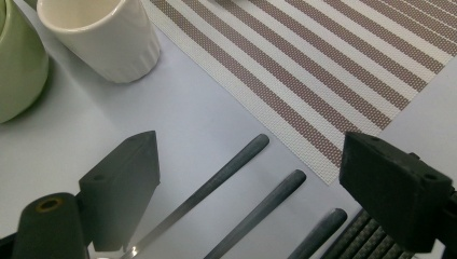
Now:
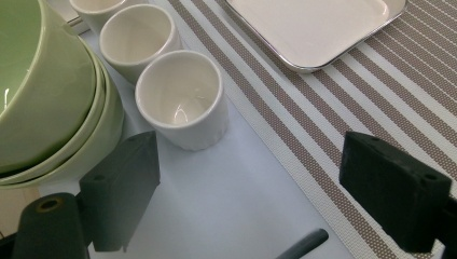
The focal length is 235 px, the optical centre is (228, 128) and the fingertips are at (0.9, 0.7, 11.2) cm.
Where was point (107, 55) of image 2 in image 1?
out of view
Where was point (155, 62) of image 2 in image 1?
out of view
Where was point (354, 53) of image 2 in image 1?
out of view
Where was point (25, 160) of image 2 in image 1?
out of view
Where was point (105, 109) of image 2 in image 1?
[7, 22]
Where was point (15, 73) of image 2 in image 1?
out of view
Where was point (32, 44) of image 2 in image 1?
out of view
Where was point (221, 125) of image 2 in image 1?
[147, 46]
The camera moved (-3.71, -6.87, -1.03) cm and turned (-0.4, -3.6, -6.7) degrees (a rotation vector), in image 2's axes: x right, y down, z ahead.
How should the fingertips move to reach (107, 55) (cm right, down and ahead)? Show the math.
In image 1: out of view, so can't triangulate
Estimated depth ≈ 18.1 cm
Right of the camera = (x - centre x) × depth / focal length = (107 - 228) × 18.1 / 235 = -9.3 cm
Down from the camera = (y - centre y) × depth / focal length = (55 - 128) × 18.1 / 235 = -5.6 cm
Offset = (right, down, depth) - fingertips = (-9.3, -5.6, 18.1) - (0.9, 0.7, 11.2) = (-10.2, -6.3, 6.9) cm
Between the fingers? no
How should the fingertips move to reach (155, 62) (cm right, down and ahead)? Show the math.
In image 1: out of view, so can't triangulate
Estimated depth ≈ 17.3 cm
Right of the camera = (x - centre x) × depth / focal length = (155 - 228) × 17.3 / 235 = -5.4 cm
Down from the camera = (y - centre y) × depth / focal length = (62 - 128) × 17.3 / 235 = -4.9 cm
Offset = (right, down, depth) - fingertips = (-5.4, -4.9, 17.3) - (0.9, 0.7, 11.2) = (-6.3, -5.6, 6.1) cm
Between the fingers? no
